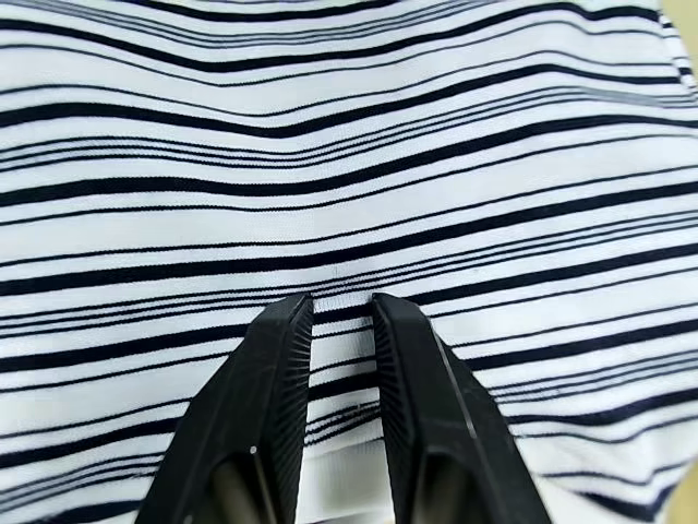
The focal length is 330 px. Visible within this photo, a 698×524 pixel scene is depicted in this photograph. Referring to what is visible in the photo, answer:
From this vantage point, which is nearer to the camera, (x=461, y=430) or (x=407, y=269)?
(x=461, y=430)

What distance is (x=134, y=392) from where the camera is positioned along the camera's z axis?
94 millimetres

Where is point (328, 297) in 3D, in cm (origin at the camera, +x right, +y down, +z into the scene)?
(-0.6, 0.5, 10.4)

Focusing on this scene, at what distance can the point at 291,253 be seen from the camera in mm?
105

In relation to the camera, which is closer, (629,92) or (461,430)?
(461,430)

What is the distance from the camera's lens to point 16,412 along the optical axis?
0.089 m

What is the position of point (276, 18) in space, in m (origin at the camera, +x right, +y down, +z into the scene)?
(-0.025, -0.094, 0.118)

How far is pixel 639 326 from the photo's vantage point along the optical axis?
0.330ft

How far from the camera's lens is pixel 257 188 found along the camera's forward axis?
4.25 inches

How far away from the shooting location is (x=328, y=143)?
0.112 m

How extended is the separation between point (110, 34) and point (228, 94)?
4.3 cm

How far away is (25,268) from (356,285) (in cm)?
9.6

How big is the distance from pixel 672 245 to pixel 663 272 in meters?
0.010

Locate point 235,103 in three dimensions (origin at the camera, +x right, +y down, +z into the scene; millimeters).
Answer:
(-38, -60, 113)

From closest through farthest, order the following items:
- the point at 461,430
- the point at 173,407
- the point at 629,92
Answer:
1. the point at 461,430
2. the point at 173,407
3. the point at 629,92

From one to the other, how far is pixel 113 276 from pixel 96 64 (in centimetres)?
7.1

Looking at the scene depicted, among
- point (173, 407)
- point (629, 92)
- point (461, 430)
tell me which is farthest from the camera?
point (629, 92)

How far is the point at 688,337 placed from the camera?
0.327 ft

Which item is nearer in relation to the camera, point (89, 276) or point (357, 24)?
point (89, 276)

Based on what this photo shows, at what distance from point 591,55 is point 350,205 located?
0.344 ft

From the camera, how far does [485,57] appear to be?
117 millimetres

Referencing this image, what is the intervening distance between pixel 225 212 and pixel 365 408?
7.5 cm

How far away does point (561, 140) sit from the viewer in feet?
0.364
